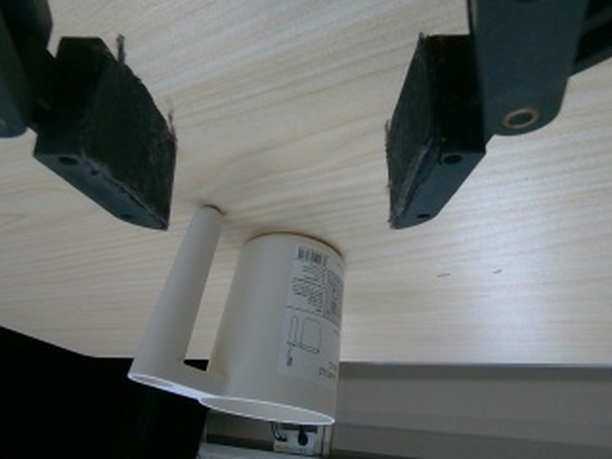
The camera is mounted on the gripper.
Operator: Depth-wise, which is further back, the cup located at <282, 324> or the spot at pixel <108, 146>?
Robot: The cup located at <282, 324>.
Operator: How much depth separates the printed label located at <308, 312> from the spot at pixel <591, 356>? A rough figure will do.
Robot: About 5 in.
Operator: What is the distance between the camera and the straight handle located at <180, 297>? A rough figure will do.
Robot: About 8 in.
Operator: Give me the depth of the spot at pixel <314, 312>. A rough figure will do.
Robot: About 9 in.
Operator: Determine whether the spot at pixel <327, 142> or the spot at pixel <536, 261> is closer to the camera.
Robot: The spot at pixel <327, 142>.
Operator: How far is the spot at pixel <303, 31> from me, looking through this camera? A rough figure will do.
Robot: About 5 in.
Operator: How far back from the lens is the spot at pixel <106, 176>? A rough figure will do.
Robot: About 3 in.
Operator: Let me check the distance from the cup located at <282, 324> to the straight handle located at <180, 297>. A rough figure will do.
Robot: About 2 in.
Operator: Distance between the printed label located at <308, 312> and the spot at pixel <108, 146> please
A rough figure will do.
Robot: About 7 in.
